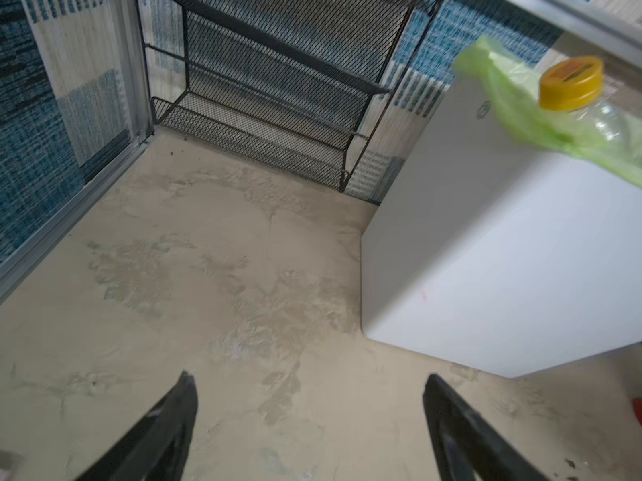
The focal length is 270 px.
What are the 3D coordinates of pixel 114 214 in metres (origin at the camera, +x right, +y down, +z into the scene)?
(-0.307, -0.036, 0.387)

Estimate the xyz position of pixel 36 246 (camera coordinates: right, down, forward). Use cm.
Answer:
(-37.1, 0.7, 33.6)

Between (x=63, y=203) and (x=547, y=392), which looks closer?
(x=63, y=203)

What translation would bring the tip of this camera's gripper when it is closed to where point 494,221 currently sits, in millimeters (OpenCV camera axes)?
(143, -63, 125)

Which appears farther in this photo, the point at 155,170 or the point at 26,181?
the point at 155,170

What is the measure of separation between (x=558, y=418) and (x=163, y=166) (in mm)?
757

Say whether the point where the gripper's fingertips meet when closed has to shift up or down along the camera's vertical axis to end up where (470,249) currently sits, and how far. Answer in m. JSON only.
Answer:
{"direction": "up", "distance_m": 0.041}

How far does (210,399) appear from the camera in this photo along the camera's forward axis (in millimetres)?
297

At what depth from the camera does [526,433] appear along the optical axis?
405 millimetres

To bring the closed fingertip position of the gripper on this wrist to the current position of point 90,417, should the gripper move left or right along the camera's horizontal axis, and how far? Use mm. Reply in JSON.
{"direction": "left", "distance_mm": 217}

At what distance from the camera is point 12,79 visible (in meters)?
0.287

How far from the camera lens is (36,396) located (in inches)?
9.84

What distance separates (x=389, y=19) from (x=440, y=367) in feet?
1.638

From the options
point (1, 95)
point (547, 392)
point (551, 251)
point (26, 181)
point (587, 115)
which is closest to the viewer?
point (587, 115)

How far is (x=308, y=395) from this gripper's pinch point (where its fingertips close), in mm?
270

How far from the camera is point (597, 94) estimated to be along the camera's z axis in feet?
0.577

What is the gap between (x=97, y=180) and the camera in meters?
0.430

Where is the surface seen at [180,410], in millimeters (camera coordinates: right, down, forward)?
(-43, 48, 81)

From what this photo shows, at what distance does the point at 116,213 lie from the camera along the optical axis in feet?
1.271

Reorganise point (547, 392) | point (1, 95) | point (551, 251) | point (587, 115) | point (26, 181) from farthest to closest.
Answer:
point (547, 392) → point (26, 181) → point (1, 95) → point (551, 251) → point (587, 115)

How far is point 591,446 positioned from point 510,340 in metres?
0.250

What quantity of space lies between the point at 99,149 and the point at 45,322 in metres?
0.308

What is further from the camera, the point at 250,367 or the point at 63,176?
the point at 63,176

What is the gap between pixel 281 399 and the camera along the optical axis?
32.1 cm

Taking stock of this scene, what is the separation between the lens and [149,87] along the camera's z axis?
477mm

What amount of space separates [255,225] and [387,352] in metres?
0.282

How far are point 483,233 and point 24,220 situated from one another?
1.805 feet
